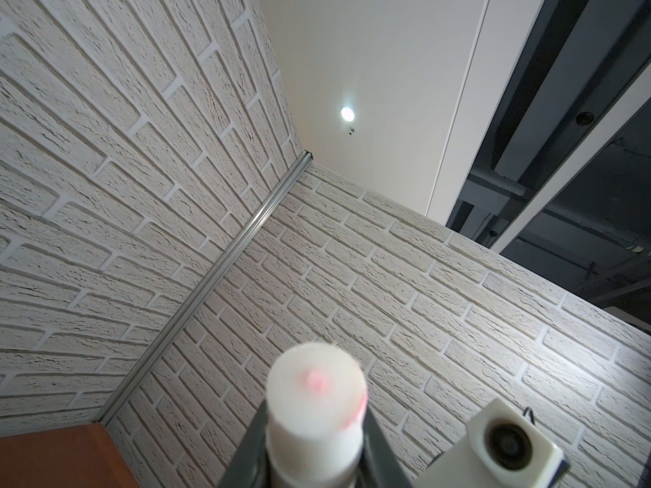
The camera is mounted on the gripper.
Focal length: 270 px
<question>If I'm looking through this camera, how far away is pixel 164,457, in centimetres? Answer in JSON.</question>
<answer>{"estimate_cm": 64.4}</answer>
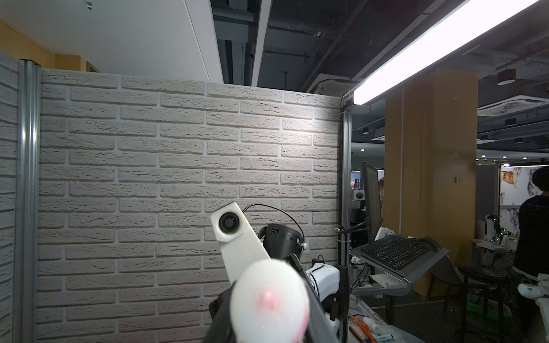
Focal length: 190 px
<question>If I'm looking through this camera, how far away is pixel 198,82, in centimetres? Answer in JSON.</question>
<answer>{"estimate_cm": 63.0}</answer>
